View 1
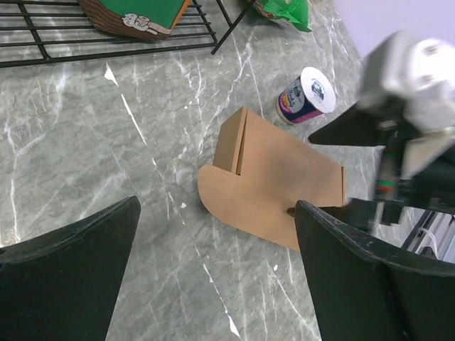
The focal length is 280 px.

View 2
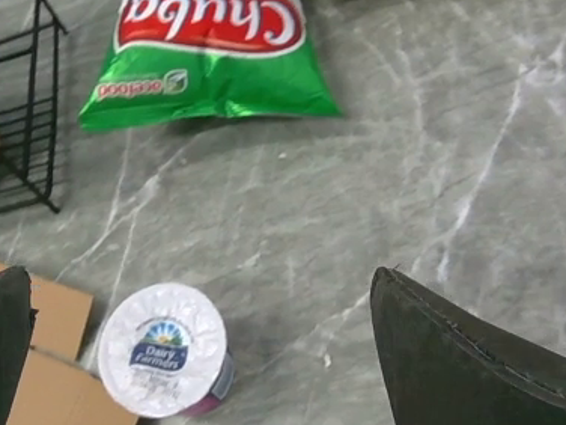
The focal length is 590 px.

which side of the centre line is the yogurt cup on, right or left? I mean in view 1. right
